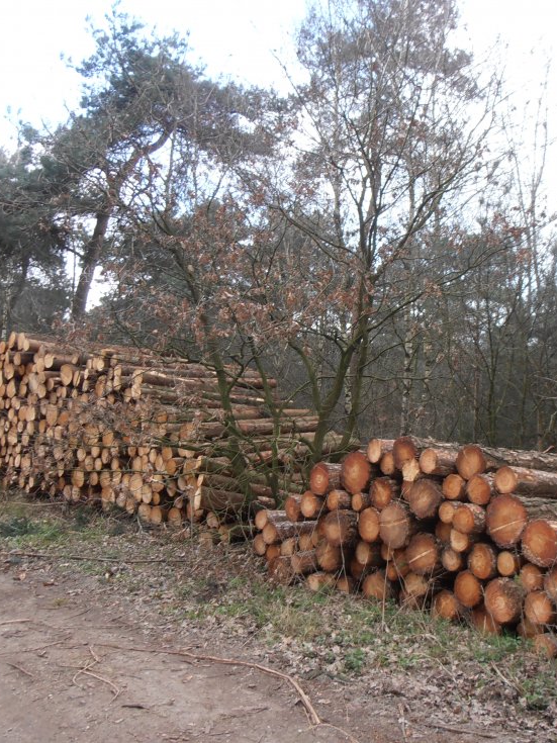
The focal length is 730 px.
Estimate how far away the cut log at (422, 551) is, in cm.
591.0
